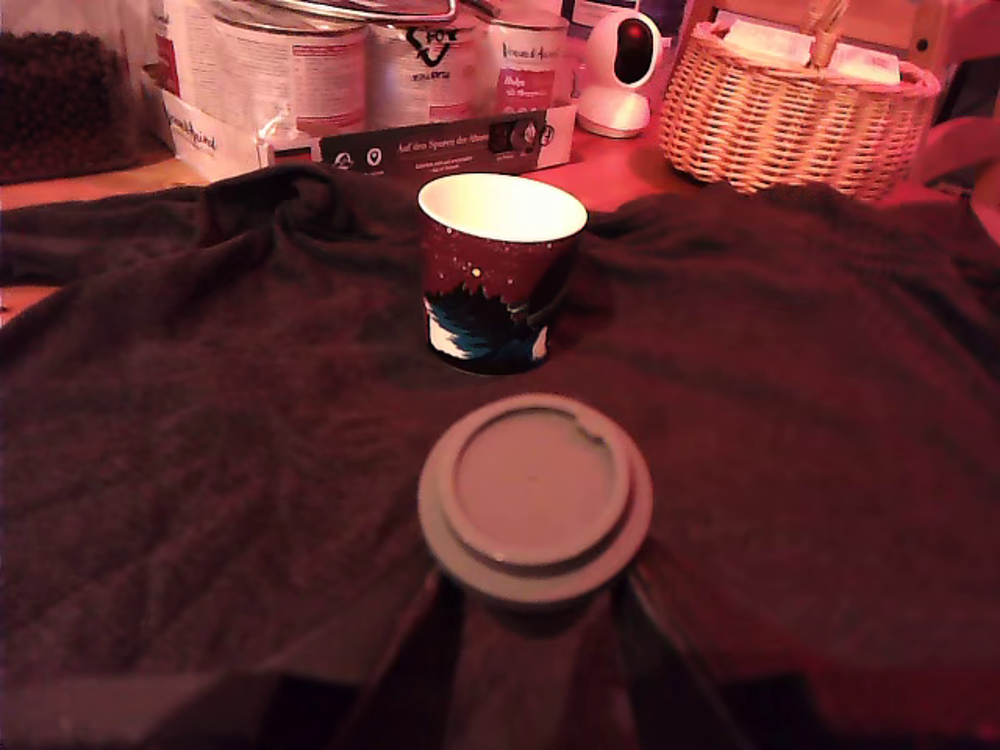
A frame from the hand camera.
The wicker basket near column 747, row 124 lands on which side, left or right, if the image is flipped side-to-side? left
Which side should I shove the wicker basket near column 747, row 124 from, right or left, so it slides out of the frame across the closer side edge? left
